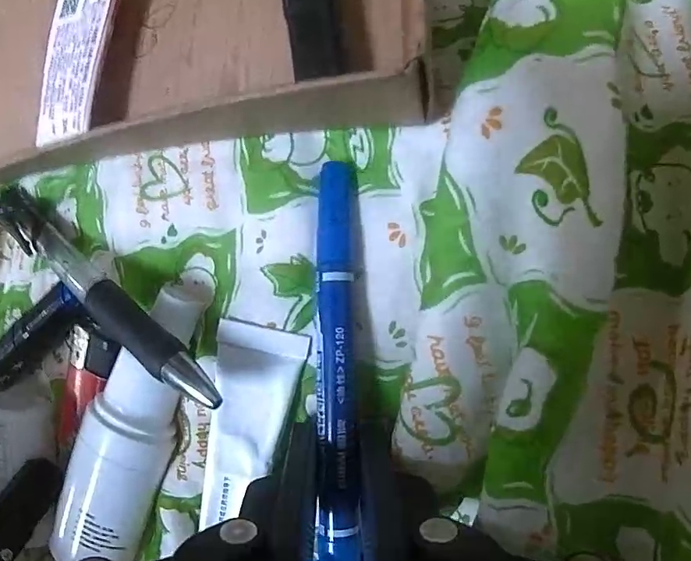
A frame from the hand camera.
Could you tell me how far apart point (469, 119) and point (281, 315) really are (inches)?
2.6in
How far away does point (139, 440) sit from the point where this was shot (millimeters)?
118mm
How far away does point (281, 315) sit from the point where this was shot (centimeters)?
12.3cm
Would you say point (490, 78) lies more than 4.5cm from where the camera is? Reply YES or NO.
YES
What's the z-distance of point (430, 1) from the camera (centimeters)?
11.5cm
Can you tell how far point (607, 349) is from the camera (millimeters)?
83mm
